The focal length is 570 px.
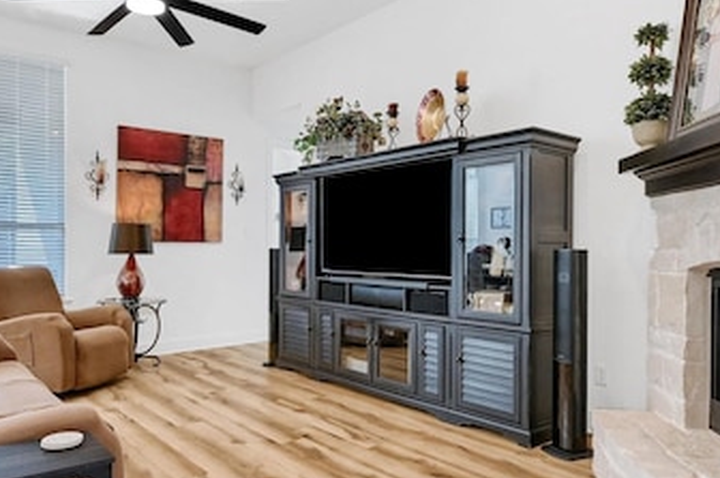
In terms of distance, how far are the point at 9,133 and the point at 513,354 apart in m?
4.49

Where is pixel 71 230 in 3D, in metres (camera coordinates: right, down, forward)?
(-2.66, -0.07, 5.11)

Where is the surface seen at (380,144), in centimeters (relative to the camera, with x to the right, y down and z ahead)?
(15, -75, 459)

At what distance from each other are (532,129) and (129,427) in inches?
114

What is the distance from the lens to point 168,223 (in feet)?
18.6

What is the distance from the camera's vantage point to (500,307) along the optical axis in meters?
3.37

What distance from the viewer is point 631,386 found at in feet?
10.4

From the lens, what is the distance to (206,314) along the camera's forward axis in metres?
5.93

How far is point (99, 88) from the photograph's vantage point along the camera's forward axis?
5293mm

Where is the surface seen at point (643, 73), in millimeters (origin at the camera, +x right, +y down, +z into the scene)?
(1341, -782, 2806)

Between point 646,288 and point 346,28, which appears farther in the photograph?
point 346,28

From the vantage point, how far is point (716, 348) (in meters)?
2.43

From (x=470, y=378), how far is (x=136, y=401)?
2.29 m

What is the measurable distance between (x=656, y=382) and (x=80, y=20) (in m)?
5.06

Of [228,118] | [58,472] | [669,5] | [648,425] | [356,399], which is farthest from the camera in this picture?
[228,118]

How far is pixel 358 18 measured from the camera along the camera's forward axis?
499 centimetres

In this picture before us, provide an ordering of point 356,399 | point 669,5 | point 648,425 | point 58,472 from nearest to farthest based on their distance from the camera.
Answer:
point 58,472
point 648,425
point 669,5
point 356,399

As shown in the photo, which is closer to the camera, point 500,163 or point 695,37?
point 695,37

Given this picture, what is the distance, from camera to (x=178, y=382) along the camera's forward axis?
4.43 metres

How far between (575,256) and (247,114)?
14.1ft

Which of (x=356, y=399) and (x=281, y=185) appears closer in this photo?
(x=356, y=399)

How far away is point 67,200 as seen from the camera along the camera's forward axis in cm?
509

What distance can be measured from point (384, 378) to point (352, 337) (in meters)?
0.44
